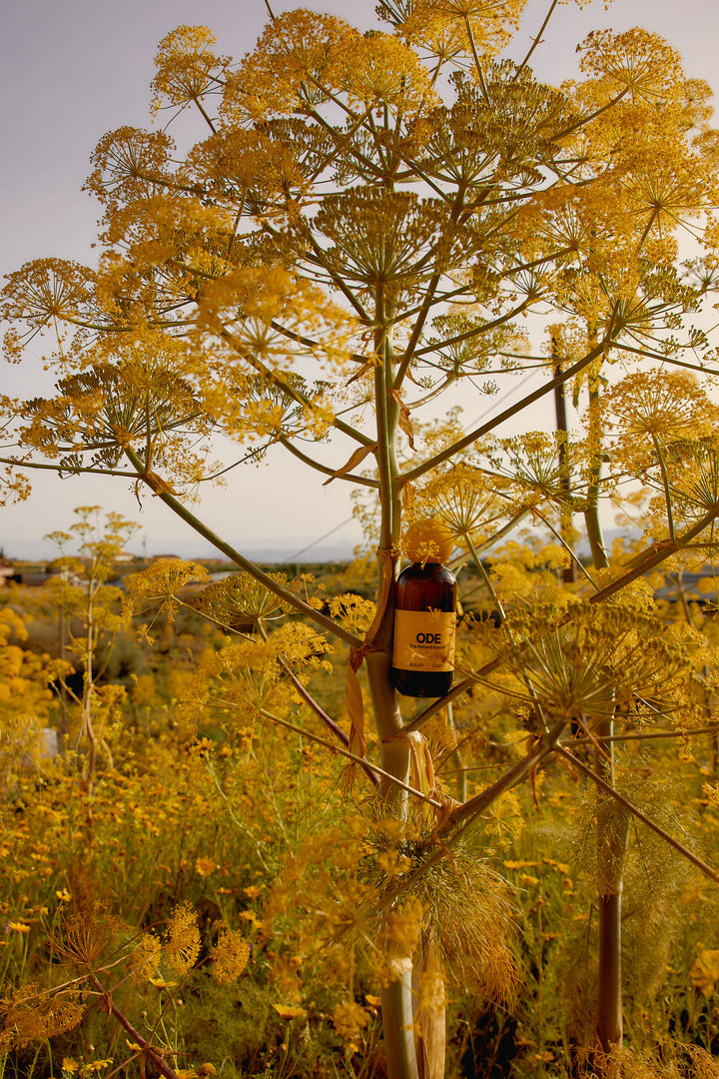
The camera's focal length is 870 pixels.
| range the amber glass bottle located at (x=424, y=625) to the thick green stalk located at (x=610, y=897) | 0.553 metres |
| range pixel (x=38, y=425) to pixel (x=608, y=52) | 0.738 metres |
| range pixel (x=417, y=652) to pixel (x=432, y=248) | 0.376 metres |
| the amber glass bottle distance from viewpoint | 0.842 metres |
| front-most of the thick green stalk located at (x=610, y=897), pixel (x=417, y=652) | pixel (x=417, y=652) |
